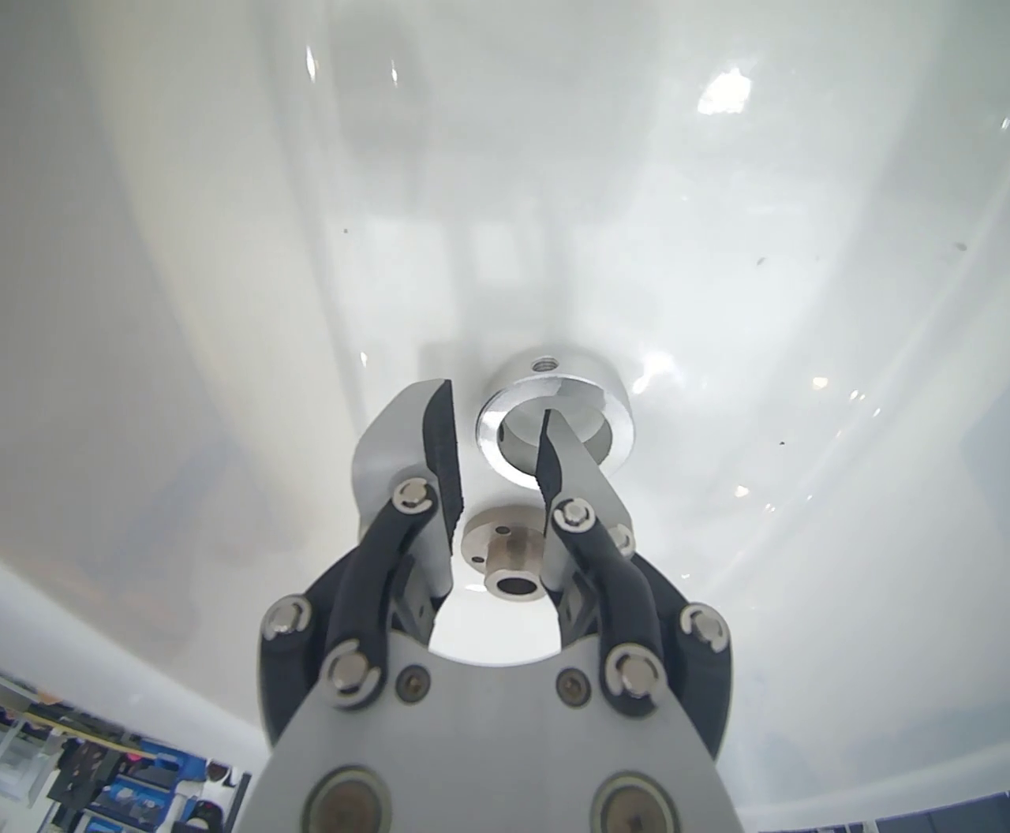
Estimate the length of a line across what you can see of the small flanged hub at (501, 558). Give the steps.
Actual size: about 4.4 cm
Edges: (501, 506), (502, 599)
Size in the image = sqrt((502 - 501)^2 + (599 - 506)^2) = 93 px
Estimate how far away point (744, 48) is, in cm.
7.0
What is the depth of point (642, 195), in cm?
9.0
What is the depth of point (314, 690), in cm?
5.6
